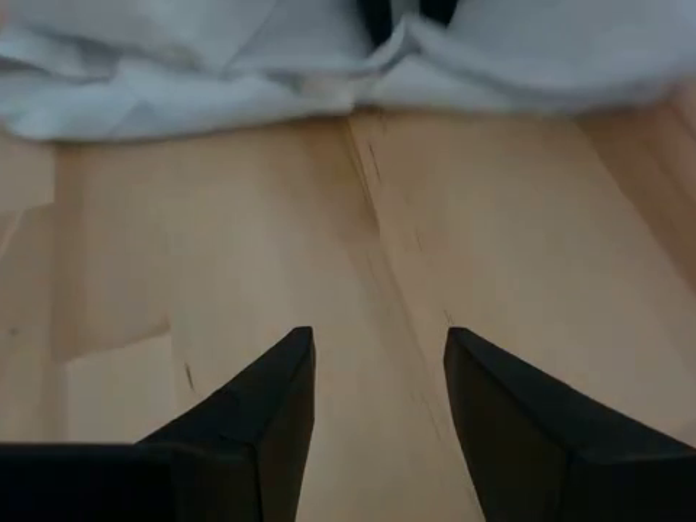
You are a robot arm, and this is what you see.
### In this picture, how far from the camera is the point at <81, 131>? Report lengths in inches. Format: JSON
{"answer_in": 8.9}

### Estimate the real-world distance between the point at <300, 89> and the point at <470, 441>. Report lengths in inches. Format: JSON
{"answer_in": 7.7}

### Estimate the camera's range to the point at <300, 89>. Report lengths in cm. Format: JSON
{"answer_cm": 23.5}

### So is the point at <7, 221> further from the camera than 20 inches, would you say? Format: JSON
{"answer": false}

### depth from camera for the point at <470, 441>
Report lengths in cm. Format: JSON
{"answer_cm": 9.0}

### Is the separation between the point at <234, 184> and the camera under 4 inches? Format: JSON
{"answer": false}

